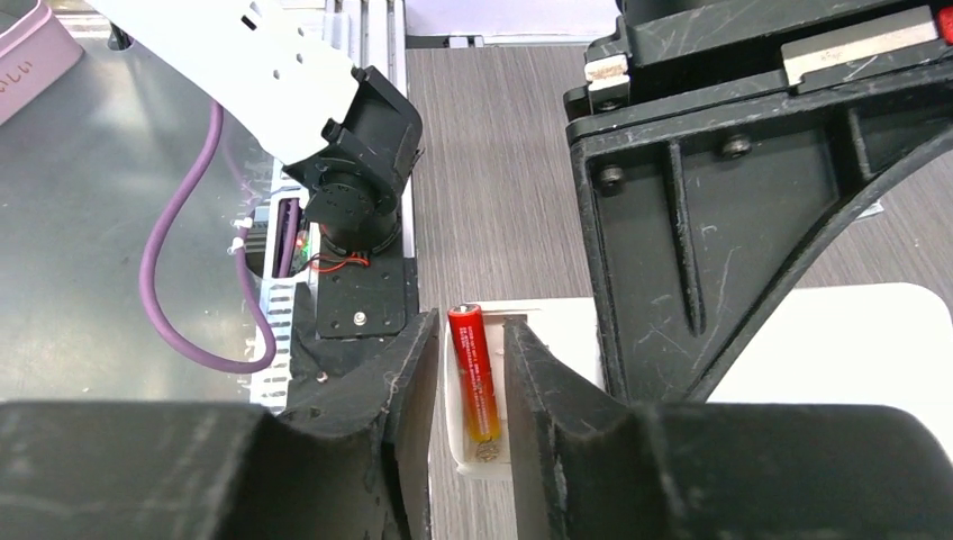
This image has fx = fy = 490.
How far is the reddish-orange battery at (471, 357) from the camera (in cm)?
14.9
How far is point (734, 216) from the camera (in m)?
0.120
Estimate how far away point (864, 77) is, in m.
0.103
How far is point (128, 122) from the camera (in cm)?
46.8
